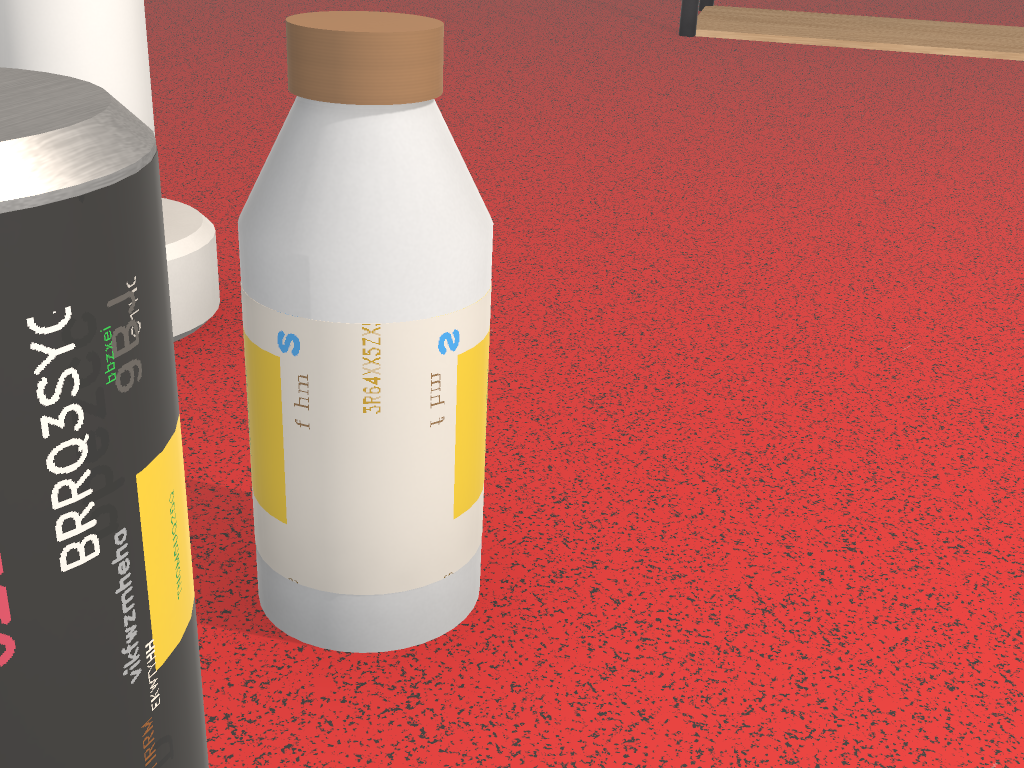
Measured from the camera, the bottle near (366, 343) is 8.8 inches away.
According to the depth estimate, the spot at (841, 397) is 15.2 inches from the camera.
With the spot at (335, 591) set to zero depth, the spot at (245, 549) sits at 1.6 inches.
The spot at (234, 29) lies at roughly 42.7 inches from the camera.
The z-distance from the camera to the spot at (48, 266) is 4.1 inches.
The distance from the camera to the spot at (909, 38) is 46.5 inches.
